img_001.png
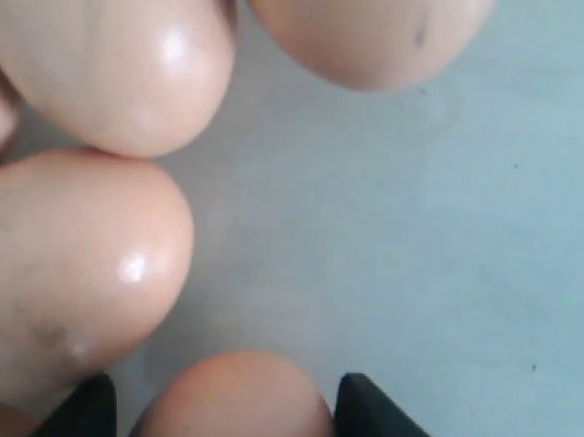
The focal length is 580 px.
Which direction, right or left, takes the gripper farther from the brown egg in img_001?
right
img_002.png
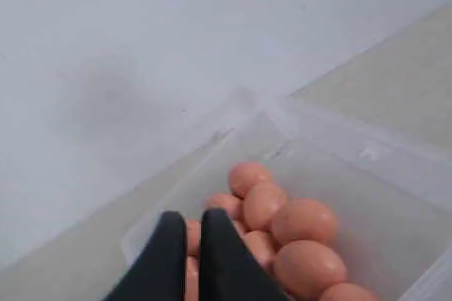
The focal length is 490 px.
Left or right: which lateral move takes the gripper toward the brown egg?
right
